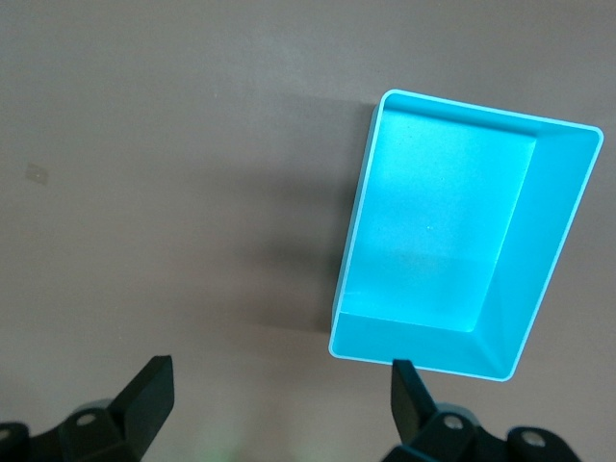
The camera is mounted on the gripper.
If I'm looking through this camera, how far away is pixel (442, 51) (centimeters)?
Around 45.8 cm.
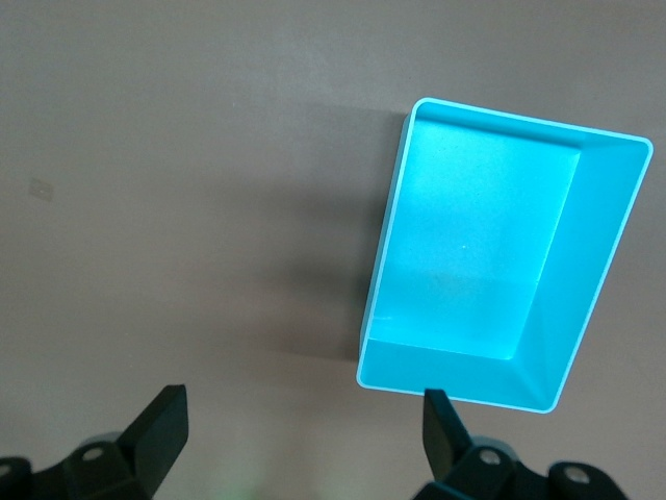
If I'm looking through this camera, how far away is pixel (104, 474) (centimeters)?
Around 9.8 cm.
